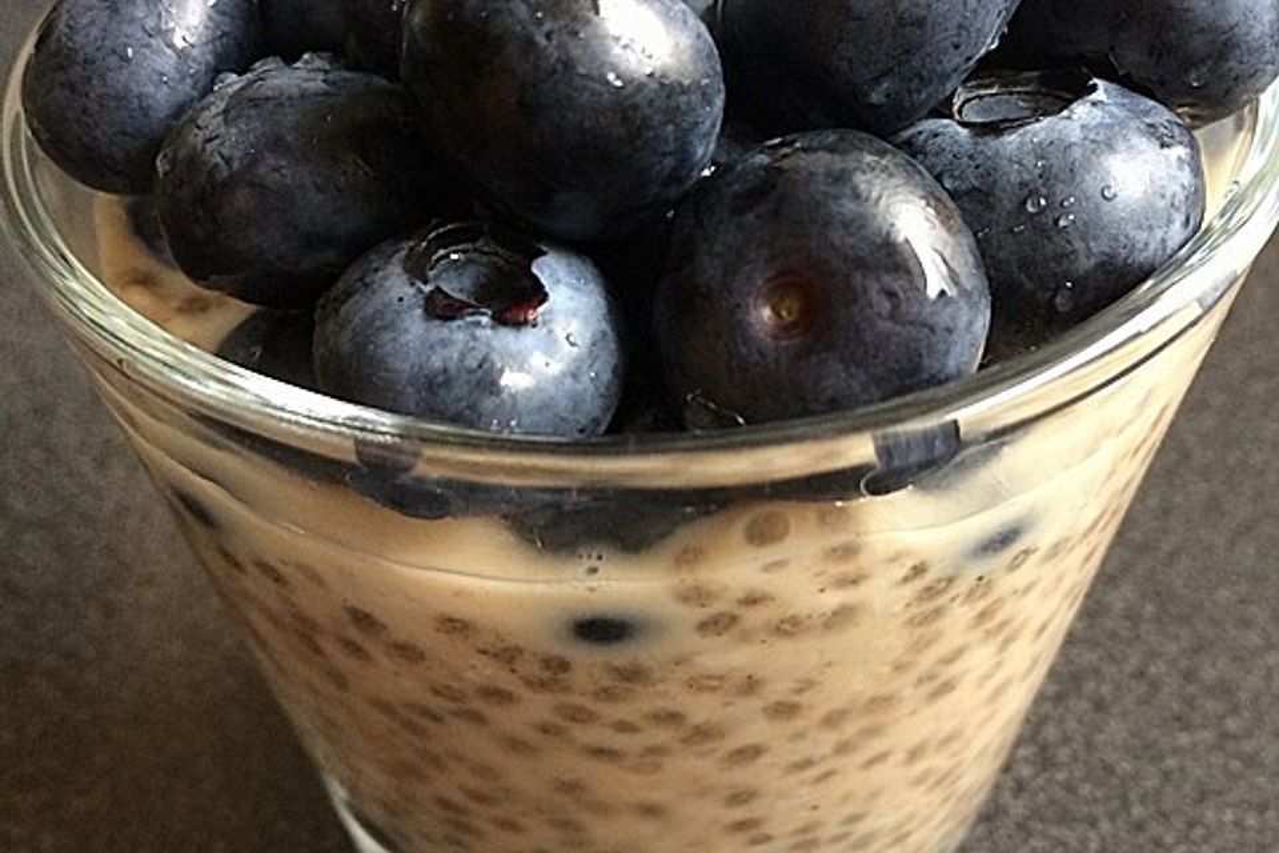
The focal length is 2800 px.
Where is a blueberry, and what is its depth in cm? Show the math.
Pixel: (820, 283)
Edge pixels: (657, 312), (977, 253)
Size in pixels = √((977 − 657)² + (312 − 253)²) = 325 px
True size ≈ 1.6 cm
Distance from the camera = focal length × true size ÷ size in pixels = 2800 × 1.6 ÷ 325 = 13.8 cm
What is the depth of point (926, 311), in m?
0.14
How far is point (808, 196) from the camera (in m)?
0.14
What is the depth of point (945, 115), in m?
0.15
